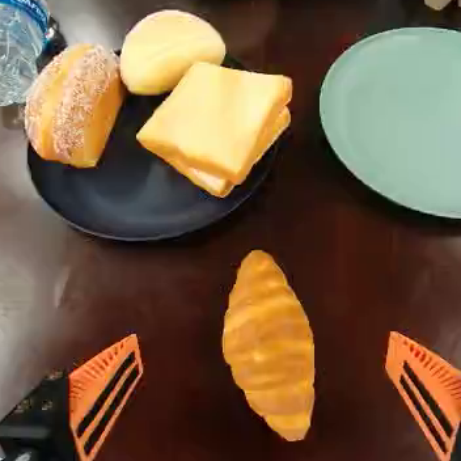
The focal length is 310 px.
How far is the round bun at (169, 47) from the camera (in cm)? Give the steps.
Real size ≈ 10.3 cm
Edges: (121, 73), (210, 26)
Size in the image = √((210 − 121)² + (73 − 26)²) = 101 px
Distance from the camera = focal length × real size / size in the image = 310 × 10.3 / 101 = 31.6 cm
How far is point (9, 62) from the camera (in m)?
0.312
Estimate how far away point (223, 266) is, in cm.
28.3
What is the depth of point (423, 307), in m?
0.268
